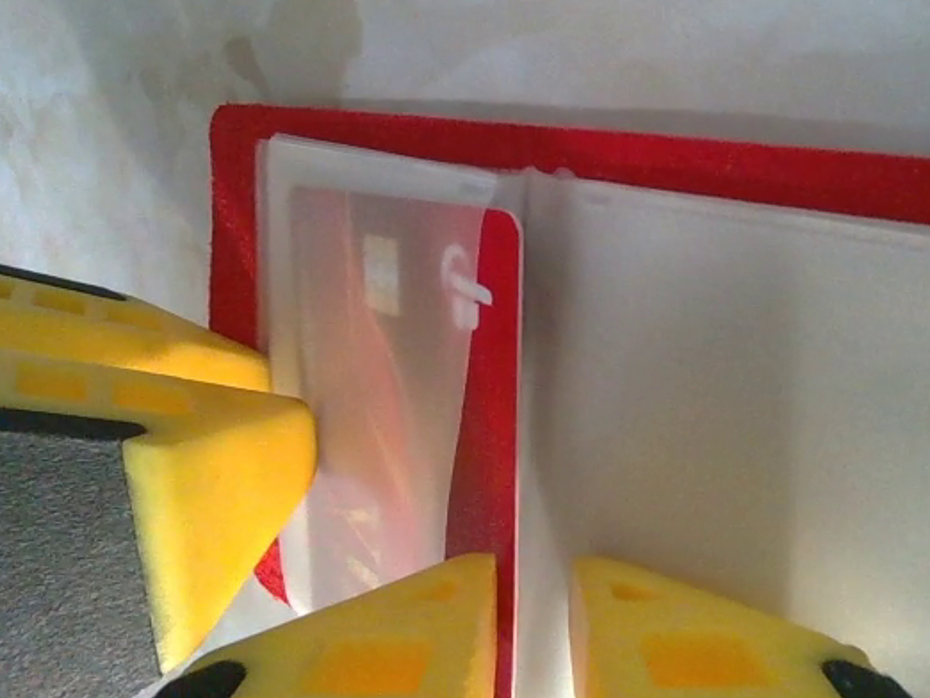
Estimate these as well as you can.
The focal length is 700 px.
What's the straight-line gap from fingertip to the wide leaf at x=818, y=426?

Distance from the fingertips to the wide leaf at x=818, y=426: 0.042 meters.

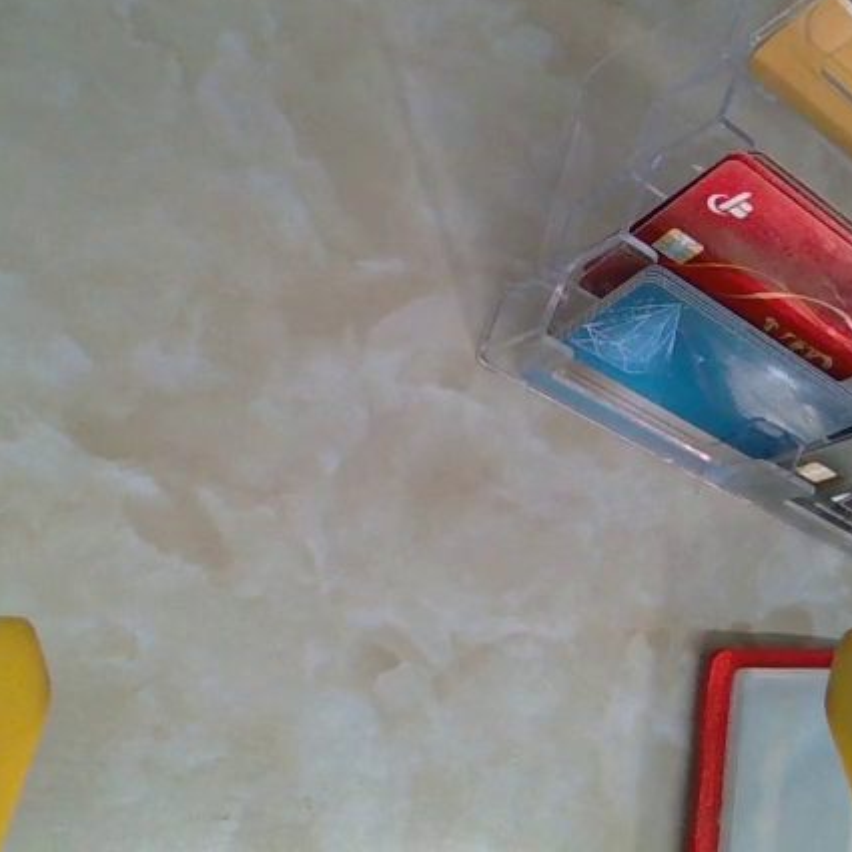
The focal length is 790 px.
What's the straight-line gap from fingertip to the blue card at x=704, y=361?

Distance from the fingertips to the blue card at x=704, y=361: 0.146 meters.

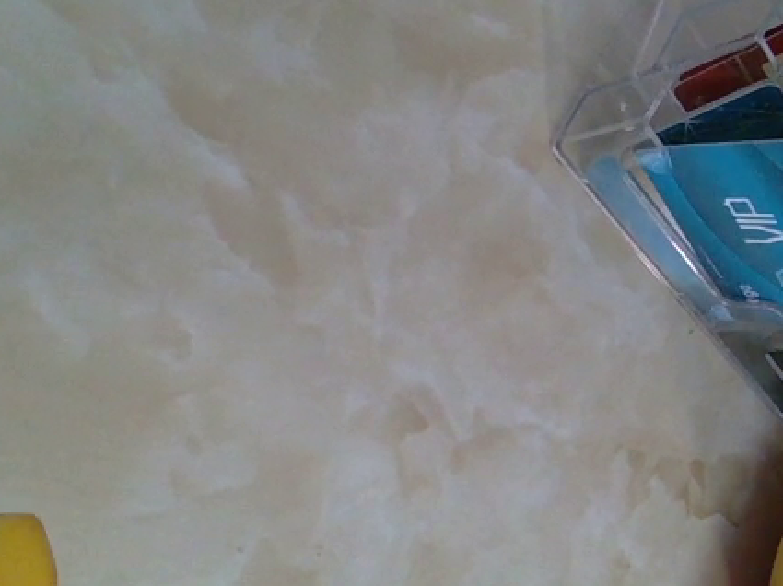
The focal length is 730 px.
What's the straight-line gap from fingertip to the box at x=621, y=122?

Distance from the fingertips to the box at x=621, y=122: 0.146 meters.

